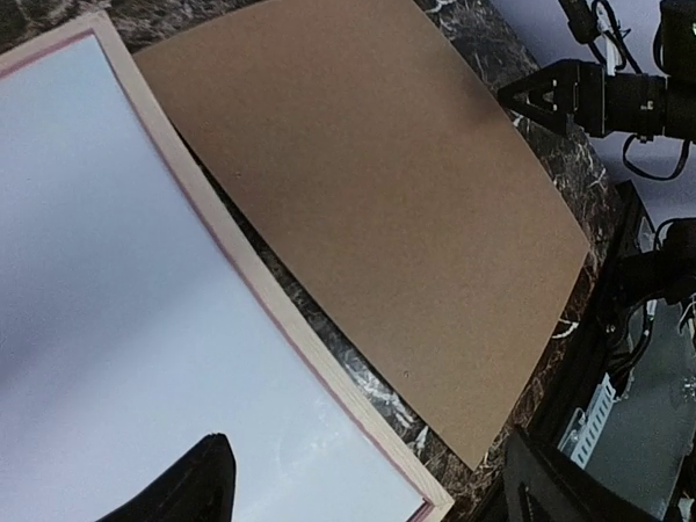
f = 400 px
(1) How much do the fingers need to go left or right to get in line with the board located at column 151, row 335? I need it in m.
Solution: Probably 0.121m left.
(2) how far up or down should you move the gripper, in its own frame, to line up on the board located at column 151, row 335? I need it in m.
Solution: It's 0.041m down in the gripper's frame.
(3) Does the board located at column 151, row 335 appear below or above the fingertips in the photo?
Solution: The board located at column 151, row 335 appears above the fingertips in the photo.
